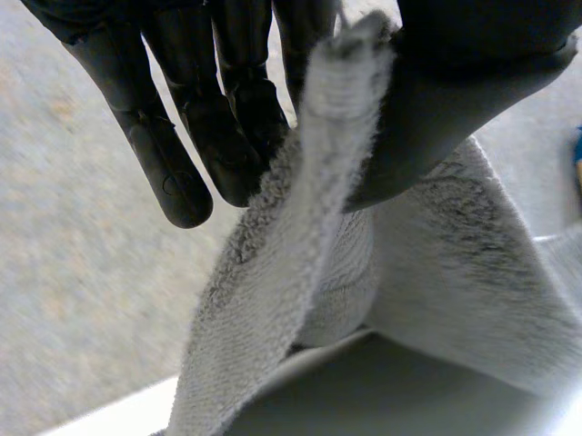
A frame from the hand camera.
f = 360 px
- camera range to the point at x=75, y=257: 47.2 centimetres
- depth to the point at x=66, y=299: 46.3 centimetres
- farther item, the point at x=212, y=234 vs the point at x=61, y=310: the point at x=212, y=234
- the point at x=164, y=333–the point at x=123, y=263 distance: 11.7 centimetres
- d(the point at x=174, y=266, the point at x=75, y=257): 13.0 centimetres
